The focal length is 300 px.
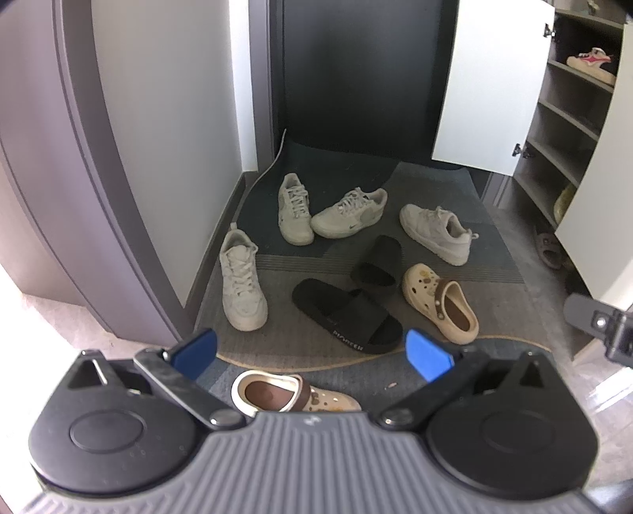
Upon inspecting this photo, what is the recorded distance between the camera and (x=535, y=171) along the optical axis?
0.955 m

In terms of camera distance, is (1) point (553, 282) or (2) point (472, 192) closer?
(1) point (553, 282)

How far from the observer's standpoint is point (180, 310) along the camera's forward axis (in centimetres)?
61.7

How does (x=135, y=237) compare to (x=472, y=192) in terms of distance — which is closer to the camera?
(x=135, y=237)

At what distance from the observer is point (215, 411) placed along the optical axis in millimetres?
63

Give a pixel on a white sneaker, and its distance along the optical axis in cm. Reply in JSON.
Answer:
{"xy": [435, 233], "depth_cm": 85.8}

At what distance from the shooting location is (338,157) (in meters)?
1.229

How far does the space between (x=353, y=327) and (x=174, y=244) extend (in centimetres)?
44.1

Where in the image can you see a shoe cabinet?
(561, 130)

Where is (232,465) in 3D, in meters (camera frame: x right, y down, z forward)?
(-0.016, 0.039, 0.045)

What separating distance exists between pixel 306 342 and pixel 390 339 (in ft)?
0.640

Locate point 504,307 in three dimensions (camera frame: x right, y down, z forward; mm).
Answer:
(568, 135, 747)

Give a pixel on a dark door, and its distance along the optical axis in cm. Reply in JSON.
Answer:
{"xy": [355, 75], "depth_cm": 97.5}

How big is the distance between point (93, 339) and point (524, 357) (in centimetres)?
90.4

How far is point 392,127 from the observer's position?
1.125 m

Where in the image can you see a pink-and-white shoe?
(593,63)

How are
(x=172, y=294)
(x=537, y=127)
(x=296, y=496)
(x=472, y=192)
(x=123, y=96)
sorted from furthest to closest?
(x=472, y=192) → (x=537, y=127) → (x=172, y=294) → (x=123, y=96) → (x=296, y=496)

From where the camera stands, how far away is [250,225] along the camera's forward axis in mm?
949

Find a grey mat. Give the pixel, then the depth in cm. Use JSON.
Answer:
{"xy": [454, 190], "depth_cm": 117.0}

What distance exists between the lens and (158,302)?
516 mm

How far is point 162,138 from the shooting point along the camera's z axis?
0.484 meters

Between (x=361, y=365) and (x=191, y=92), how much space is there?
0.748 meters
